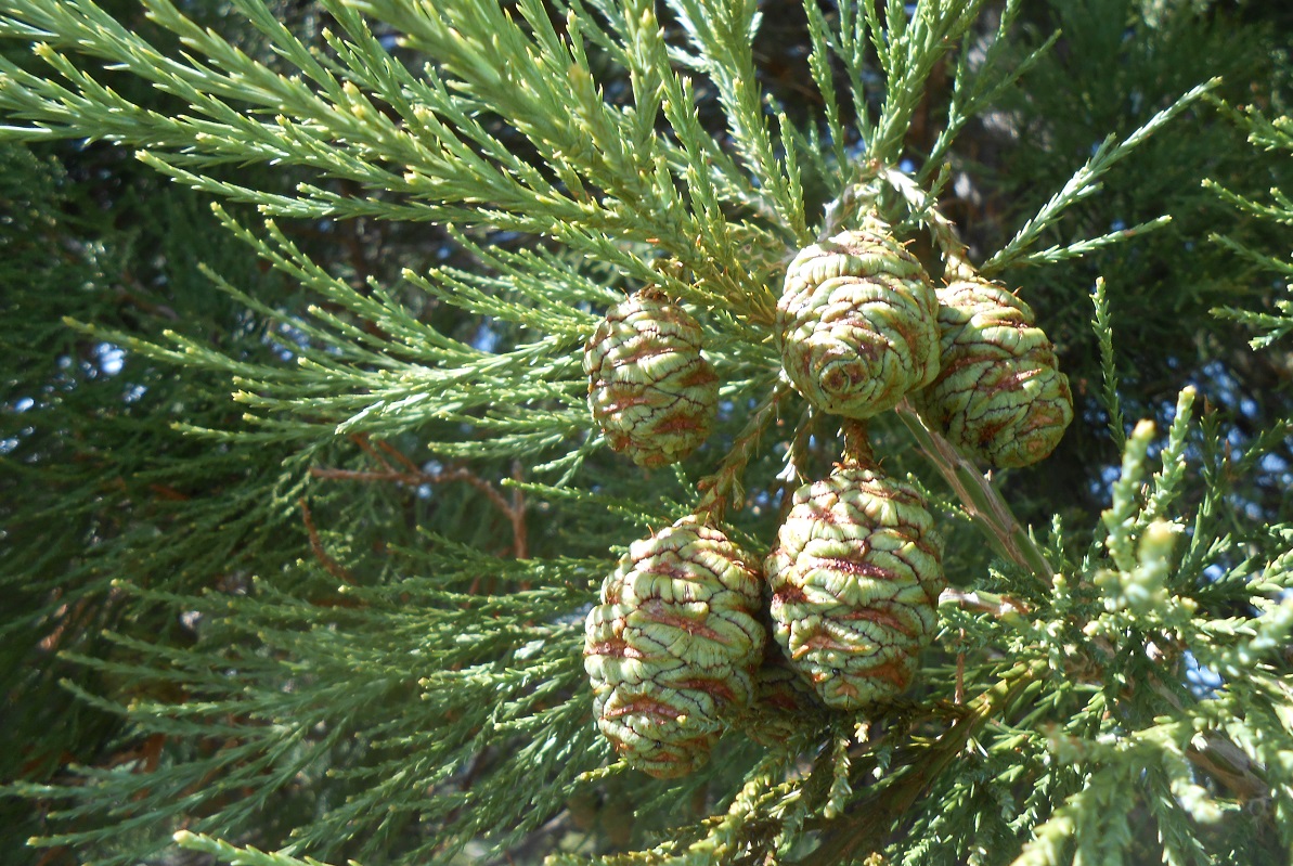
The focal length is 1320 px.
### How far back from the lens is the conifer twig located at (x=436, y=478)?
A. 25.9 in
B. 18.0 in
B

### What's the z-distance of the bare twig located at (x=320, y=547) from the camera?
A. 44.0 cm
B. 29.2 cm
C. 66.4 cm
A

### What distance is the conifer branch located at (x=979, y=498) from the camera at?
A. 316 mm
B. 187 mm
A

